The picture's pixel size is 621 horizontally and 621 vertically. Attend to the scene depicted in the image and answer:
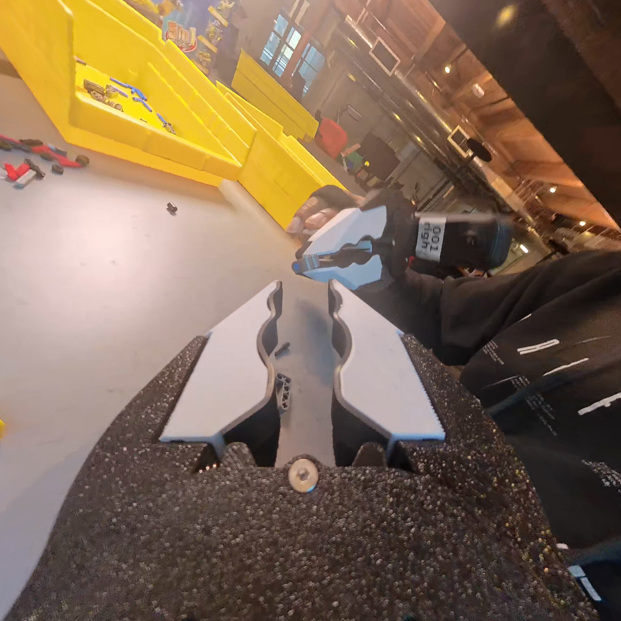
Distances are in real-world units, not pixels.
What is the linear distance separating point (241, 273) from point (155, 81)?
0.417m

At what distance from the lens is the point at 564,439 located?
0.638 feet

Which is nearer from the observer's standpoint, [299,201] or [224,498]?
[224,498]

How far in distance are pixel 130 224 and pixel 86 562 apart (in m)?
0.262

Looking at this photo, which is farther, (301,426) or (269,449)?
(301,426)

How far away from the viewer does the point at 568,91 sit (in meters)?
2.793

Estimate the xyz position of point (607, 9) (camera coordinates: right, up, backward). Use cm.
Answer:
(268.7, 272.2, -235.9)

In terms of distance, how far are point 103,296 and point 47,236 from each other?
59mm

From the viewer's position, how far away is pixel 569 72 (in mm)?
2705

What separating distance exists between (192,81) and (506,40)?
4.003 m

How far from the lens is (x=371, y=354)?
0.287ft

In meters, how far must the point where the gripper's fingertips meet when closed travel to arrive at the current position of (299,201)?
0.333

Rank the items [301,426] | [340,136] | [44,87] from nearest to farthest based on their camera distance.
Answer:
[301,426]
[44,87]
[340,136]

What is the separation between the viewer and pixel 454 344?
396 mm

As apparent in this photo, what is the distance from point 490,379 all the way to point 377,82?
635.4 centimetres

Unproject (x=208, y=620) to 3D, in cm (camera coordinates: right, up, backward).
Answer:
(-1.4, -4.4, -3.7)

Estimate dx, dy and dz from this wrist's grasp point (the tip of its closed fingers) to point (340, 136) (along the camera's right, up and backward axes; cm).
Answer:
(35.8, 206.8, -296.3)

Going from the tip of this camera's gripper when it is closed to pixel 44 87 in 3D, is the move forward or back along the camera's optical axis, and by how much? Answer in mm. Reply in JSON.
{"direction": "forward", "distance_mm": 97}

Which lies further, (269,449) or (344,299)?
(269,449)

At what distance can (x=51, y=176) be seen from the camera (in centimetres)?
21.7

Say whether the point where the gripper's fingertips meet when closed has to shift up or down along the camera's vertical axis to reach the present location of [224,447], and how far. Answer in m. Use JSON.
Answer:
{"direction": "down", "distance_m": 0.048}

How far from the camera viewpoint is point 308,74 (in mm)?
4251

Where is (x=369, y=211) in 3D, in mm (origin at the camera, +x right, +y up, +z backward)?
(47, 78, -205)

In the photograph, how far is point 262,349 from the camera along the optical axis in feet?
0.292

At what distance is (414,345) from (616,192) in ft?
16.658

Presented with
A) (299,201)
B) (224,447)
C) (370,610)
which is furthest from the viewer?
(299,201)

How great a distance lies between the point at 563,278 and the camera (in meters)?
0.298
